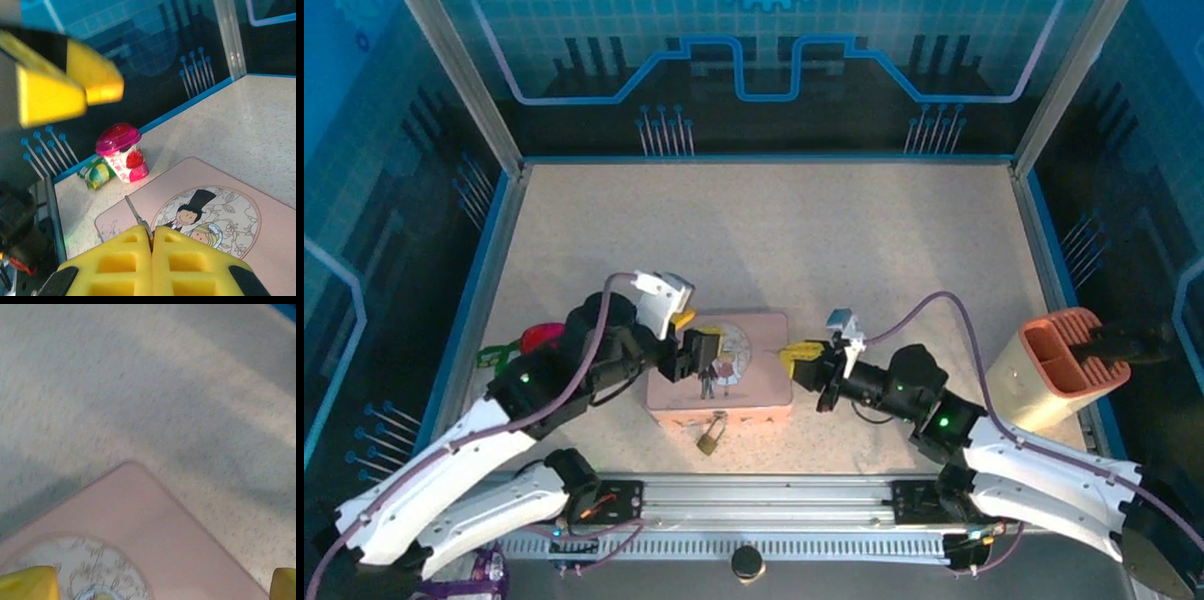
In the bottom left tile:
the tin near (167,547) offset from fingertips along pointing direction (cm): 15
